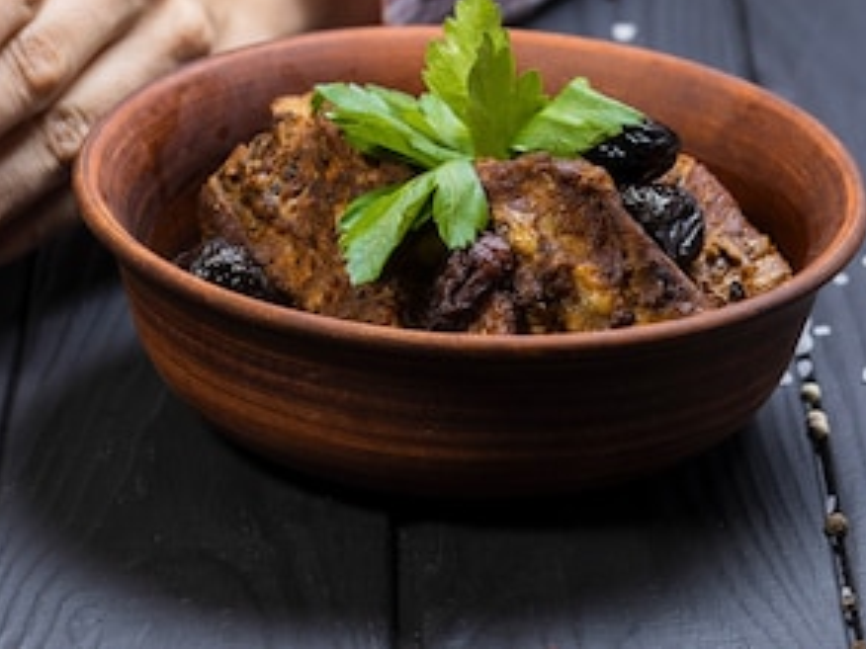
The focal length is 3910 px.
Question: Where along the depth axis is the brown ceramic bowl located at (x=461, y=377), counting from the camera?
Answer: 69.3 cm

